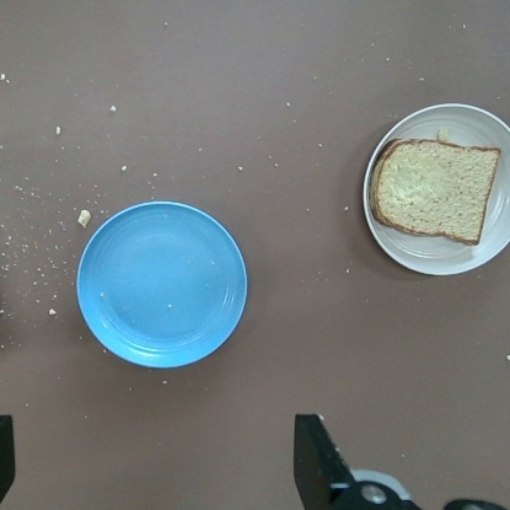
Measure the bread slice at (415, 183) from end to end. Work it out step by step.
Actual size ≈ 13.8 cm
Endpoints: (372, 175), (488, 197)
Apparent size = √((488 − 372)² + (197 − 175)²) = 118 px
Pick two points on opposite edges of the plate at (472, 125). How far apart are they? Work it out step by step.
Actual size ≈ 19.8 cm
Endpoints: (407, 267), (485, 111)
Apparent size = √((485 − 407)² + (267 − 111)²) = 174 px
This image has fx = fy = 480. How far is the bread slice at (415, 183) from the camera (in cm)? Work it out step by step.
Depth = focal length × actual size / apparent size = 480 × 13.8 / 118 = 56.1 cm
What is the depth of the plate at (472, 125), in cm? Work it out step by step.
Depth = focal length × actual size / apparent size = 480 × 19.8 / 174 = 54.6 cm
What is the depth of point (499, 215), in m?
0.56
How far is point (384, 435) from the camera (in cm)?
60.8
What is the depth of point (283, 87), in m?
0.55
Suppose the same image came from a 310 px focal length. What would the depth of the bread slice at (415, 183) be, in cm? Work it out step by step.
Depth = focal length × actual size / apparent size = 310 × 13.8 / 118 = 36.3 cm
